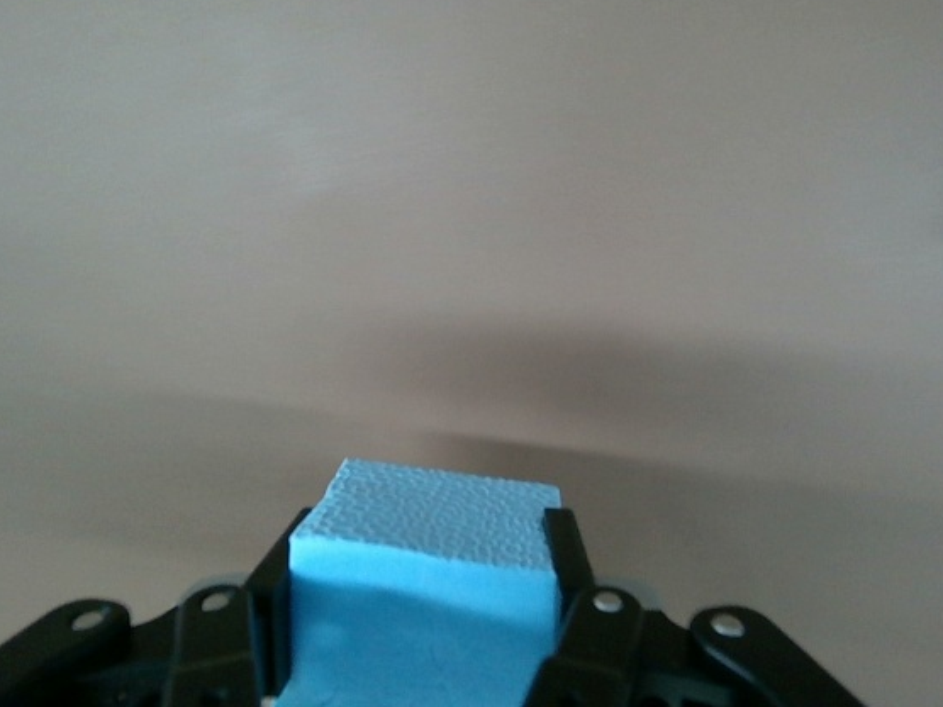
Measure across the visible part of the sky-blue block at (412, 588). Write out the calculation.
Physical span ≈ 5.2 cm
Edge pixels: (293, 581), (557, 597)
Apparent span = √((557 - 293)² + (597 - 581)²) = 264 px
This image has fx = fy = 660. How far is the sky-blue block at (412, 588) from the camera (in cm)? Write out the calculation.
Distance = focal length × physical span / apparent span = 660 × 5.2 / 264 = 13.0 cm
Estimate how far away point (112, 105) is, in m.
0.255
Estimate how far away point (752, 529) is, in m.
0.276
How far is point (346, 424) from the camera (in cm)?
26.9
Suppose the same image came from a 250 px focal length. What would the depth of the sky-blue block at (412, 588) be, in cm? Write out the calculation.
Distance = focal length × physical span / apparent span = 250 × 5.2 / 264 = 4.9 cm
